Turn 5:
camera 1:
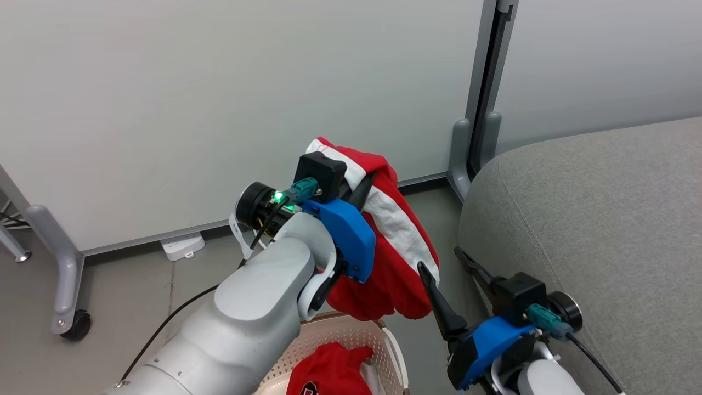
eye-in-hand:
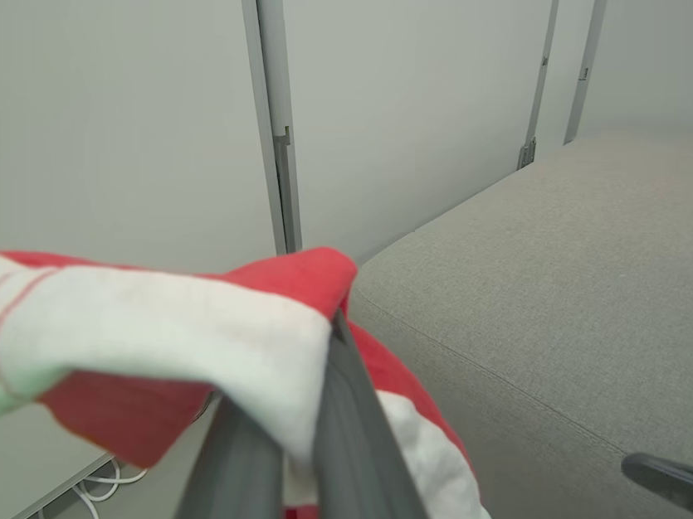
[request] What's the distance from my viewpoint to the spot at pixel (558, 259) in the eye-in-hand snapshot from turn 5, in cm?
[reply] Approx. 54.9 centimetres
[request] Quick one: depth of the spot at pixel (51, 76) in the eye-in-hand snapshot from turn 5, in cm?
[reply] Approx. 41.4 centimetres
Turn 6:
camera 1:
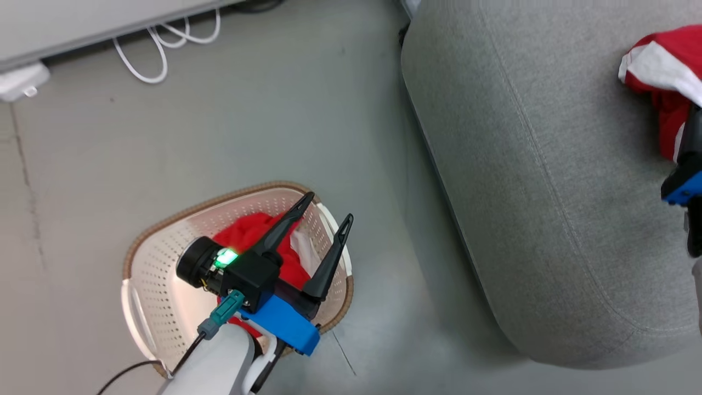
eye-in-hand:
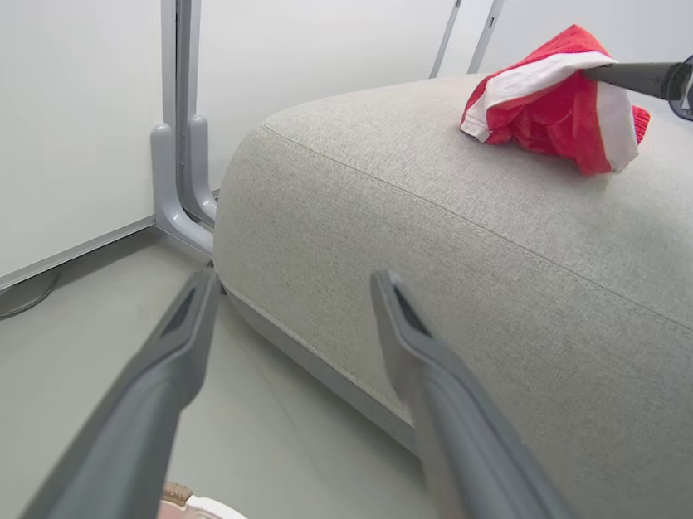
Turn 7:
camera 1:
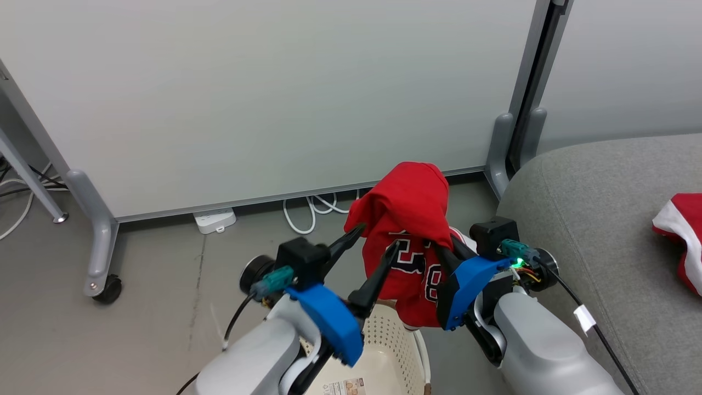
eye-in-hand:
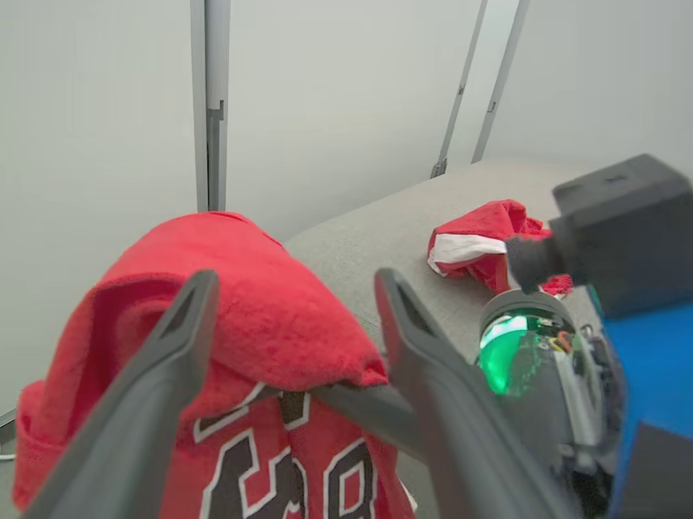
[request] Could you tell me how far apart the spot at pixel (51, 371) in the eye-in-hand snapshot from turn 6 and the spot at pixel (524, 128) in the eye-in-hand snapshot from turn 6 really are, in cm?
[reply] Approx. 63.0 centimetres
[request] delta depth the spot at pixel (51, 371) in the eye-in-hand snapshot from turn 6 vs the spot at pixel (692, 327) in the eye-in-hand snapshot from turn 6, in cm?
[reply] Approx. 20.1 centimetres
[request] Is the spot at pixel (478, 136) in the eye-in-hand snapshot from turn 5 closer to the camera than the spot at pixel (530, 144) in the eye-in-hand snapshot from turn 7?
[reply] Yep
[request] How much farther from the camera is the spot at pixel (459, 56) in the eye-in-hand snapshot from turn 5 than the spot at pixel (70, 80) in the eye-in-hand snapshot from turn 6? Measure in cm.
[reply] 54.5 centimetres
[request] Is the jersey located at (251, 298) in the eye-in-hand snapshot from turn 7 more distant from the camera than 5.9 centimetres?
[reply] Yep
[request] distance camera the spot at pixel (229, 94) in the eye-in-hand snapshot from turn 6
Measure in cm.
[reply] Approx. 70.7 centimetres
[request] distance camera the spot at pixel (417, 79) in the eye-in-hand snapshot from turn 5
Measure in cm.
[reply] Approx. 91.4 centimetres
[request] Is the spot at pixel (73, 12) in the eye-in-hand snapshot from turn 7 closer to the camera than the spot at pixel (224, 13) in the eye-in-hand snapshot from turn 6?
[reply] Yep
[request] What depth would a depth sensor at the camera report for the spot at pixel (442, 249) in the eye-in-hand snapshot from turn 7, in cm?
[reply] Approx. 49.9 centimetres
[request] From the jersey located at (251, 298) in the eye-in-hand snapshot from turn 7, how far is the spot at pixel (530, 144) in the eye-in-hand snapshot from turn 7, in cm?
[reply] Approx. 152.0 centimetres
